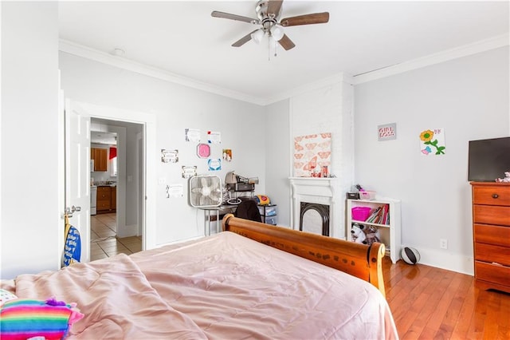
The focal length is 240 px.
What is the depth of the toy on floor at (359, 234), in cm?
345.5
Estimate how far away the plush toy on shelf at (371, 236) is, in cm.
344.1
